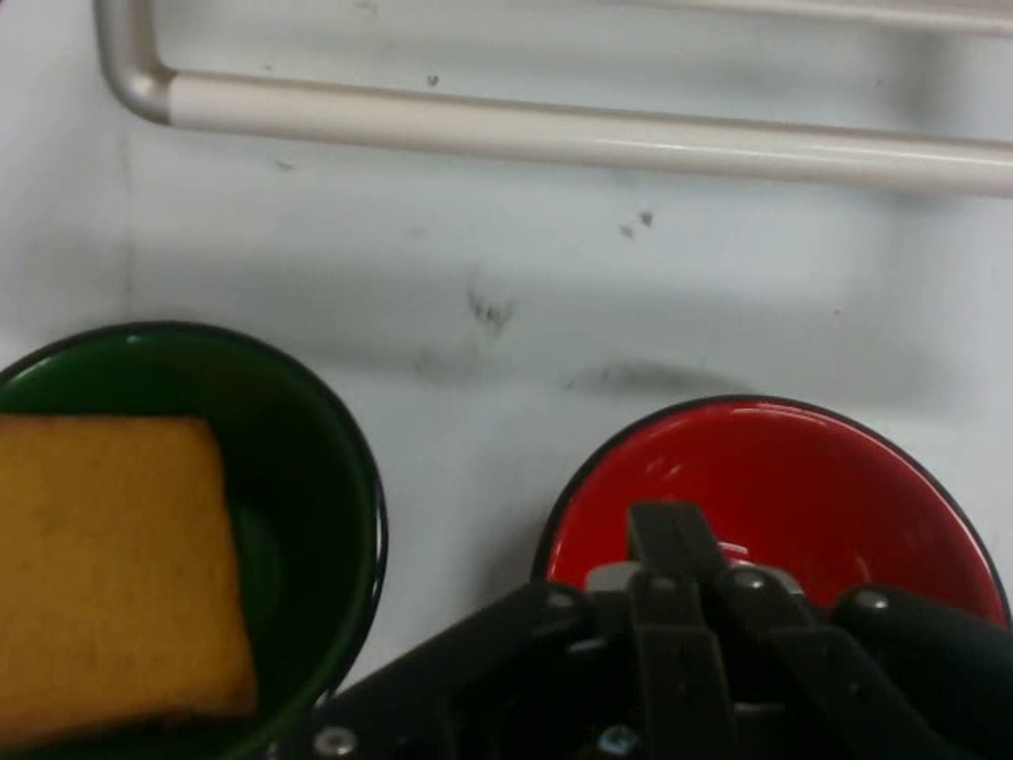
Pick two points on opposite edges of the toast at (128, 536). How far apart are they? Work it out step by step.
Physical size ≈ 10.2 cm
Edge pixels: (128, 418), (128, 722)
Size in pixels = 722 − 418 = 304 px
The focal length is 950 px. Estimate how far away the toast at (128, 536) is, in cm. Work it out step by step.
Depth = focal length × physical size ÷ size in pixels = 950 × 10.2 ÷ 304 = 31.9 cm
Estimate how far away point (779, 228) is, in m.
0.44
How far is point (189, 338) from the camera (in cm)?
33.4
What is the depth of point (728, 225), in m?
0.44
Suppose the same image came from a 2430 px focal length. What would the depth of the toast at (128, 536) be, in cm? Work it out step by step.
Depth = focal length × physical size ÷ size in pixels = 2430 × 10.2 ÷ 304 = 81.5 cm
